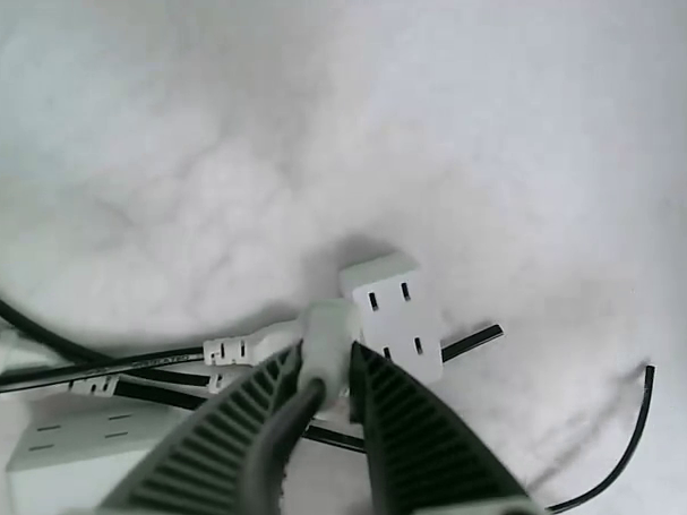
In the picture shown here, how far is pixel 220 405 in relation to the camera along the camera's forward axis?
101 mm

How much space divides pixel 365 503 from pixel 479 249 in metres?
0.120

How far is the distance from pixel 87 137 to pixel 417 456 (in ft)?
0.476

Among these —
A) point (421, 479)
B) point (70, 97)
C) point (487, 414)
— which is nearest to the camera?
point (421, 479)

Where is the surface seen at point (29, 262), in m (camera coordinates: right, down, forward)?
(-0.105, 0.002, 0.172)

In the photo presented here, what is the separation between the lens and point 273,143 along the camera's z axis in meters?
0.182

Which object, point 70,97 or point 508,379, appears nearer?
point 70,97

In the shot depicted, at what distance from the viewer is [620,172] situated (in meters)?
0.216

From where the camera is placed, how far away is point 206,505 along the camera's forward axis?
3.16 inches

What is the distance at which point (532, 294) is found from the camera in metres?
0.219

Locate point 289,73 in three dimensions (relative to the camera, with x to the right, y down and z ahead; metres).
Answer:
(-0.019, -0.064, 0.178)

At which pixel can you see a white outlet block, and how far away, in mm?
(393, 312), 194 mm

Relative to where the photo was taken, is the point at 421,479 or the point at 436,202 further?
the point at 436,202

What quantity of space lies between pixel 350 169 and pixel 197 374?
0.313 ft

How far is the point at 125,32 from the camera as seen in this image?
0.542 ft

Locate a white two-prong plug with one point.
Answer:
(328, 327)

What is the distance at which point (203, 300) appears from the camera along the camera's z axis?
0.188 meters

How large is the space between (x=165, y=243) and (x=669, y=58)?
0.213 m

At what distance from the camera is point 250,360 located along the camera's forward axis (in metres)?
0.186
